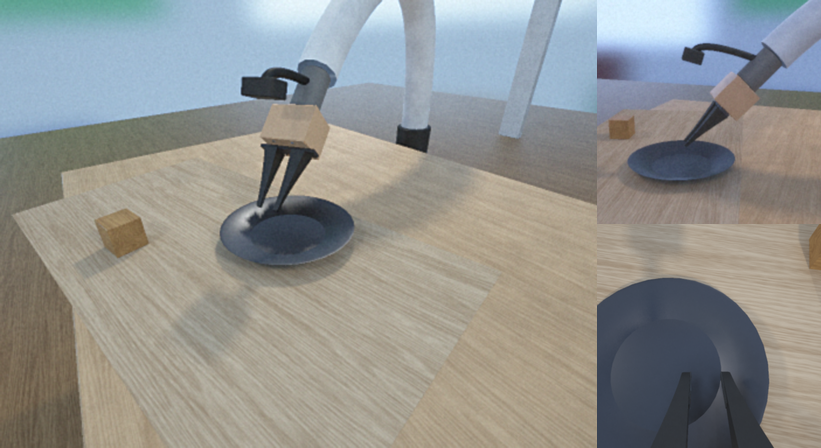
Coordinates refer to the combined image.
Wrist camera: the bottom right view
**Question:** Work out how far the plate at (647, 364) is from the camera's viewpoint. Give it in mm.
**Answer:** Roughly 180 millimetres.

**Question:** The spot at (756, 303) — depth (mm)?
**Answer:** Around 206 millimetres.

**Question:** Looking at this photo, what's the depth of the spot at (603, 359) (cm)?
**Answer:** I'd say 17.7 centimetres.

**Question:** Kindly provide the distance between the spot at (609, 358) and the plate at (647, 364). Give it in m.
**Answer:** It's about 0.040 metres.

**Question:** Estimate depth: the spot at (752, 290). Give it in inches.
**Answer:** I'd estimate 8.3 inches.

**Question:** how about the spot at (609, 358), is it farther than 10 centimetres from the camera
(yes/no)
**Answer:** yes

